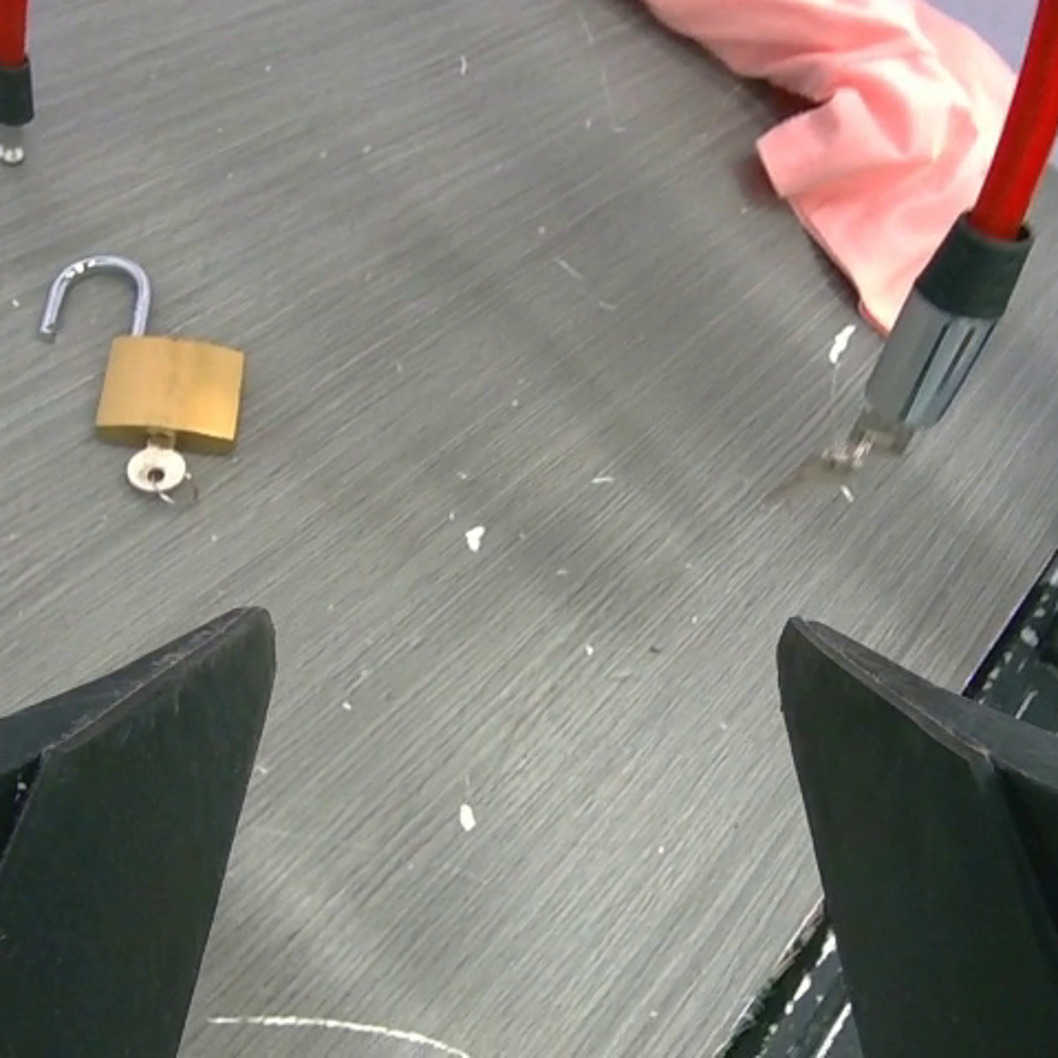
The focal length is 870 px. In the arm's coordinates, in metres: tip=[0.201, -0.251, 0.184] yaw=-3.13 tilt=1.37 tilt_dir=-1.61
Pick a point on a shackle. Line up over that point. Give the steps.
Shackle: pixel (106, 263)
Spot straight below the gripper: (392, 803)
Error right in the picture ≈ -0.132 m
Error up in the picture ≈ 0.196 m
Picture right, in the arm's axes = (cos(yaw), sin(yaw)) = (cos(-3.13), sin(-3.13)) = (-1.000, -0.012)
Picture up, in the arm's axes = (-sin(yaw), cos(yaw)) = (0.012, -1.000)
Move = error right · picture right + error up · picture up = -0.132 · (-1.000, -0.012) + 0.196 · (0.012, -1.000) = (0.134, -0.194) m
Goal = tip + move = (0.201, -0.251) + (0.134, -0.194) = (0.335, -0.445) m
Length of the move = √(0.134² + (-0.194)²) = 0.236 m
Already lined up (within 0.02 m)? 0.236 ≥ 0.02, so no
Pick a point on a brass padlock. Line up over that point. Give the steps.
Brass padlock: pixel (170, 395)
Spot straight below the gripper: (392, 803)
Error right in the picture ≈ -0.095 m
Error up in the picture ≈ 0.133 m
Picture right, in the arm's axes = (cos(yaw), sin(yaw)) = (cos(-3.13), sin(-3.13)) = (-1.000, -0.012)
Picture up, in the arm's axes = (-sin(yaw), cos(yaw)) = (0.012, -1.000)
Move = error right · picture right + error up · picture up = -0.095 · (-1.000, -0.012) + 0.133 · (0.012, -1.000) = (0.097, -0.132) m
Goal = tip + move = (0.201, -0.251) + (0.097, -0.132) = (0.298, -0.383) m
Length of the move = √(0.097² + (-0.132)²) = 0.164 m
Already lined up (within 0.02 m)? 0.164 ≥ 0.02, so no
